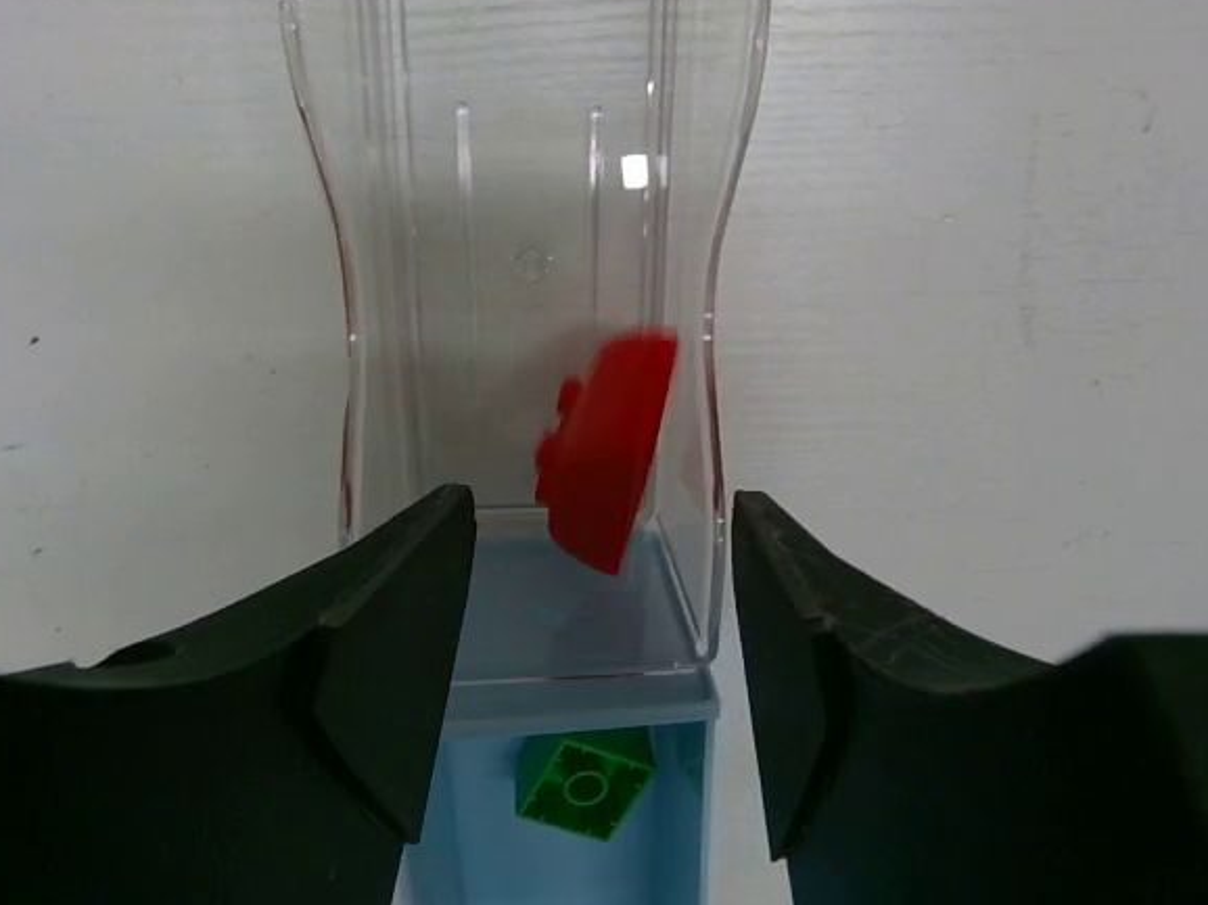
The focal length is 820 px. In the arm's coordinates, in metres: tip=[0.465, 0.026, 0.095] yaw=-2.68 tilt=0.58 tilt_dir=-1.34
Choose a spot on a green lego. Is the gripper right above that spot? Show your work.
Green lego: pixel (582, 782)
Where the gripper would land: (577, 418)
Offset right in the picture ≈ -0.001 m
Offset up in the picture ≈ -0.121 m
Picture right, in the arm's axes = (cos(yaw), sin(yaw)) = (cos(-2.68), sin(-2.68)) = (-0.895, -0.445)
Picture up, in the arm's axes = (-sin(yaw), cos(yaw)) = (0.445, -0.895)
Move = offset right × picture right + offset up × picture up = -0.001 × (-0.895, -0.445) + (-0.121) × (0.445, -0.895) = (-0.053, 0.109) m
Target = tip + move = (0.465, 0.026) + (-0.053, 0.109) = (0.412, 0.135) m
Distance to move = √((-0.053)² + 0.109²) = 0.121 m
Lined up (within 0.02 m)? 0.121 ≥ 0.02, so no
